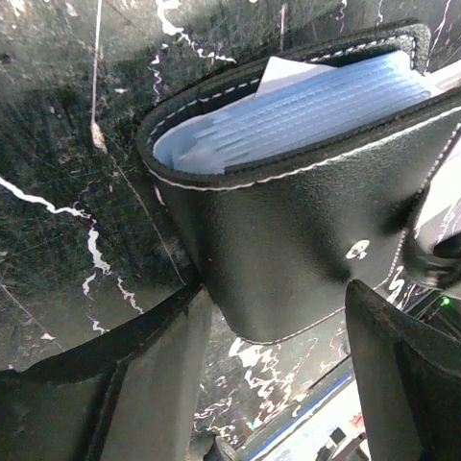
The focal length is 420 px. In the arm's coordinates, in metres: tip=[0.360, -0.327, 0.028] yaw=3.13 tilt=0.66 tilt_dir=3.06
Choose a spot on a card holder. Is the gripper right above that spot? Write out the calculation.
Card holder: at (290, 223)
Where the gripper would land: (275, 283)
Error right in the picture: about -0.006 m (measured parallel to the ground, though from here the point appears right of the landing spot)
Error up in the picture: about 0.053 m
Picture right, in the arm's axes = (cos(yaw), sin(yaw)) = (cos(3.13), sin(3.13)) = (-1.000, 0.012)
Picture up, in the arm's axes = (-sin(yaw), cos(yaw)) = (-0.012, -1.000)
Move = error right * picture right + error up * picture up = -0.006 * (-1.000, 0.012) + 0.053 * (-0.012, -1.000) = (0.005, -0.053) m
New position = tip + move = (0.360, -0.327) + (0.005, -0.053) = (0.365, -0.380) m
Distance to move = sqrt(0.005^2 + (-0.053)^2) = 0.053 m
Lined up (within 0.02 m)? 0.053 >= 0.02, so no
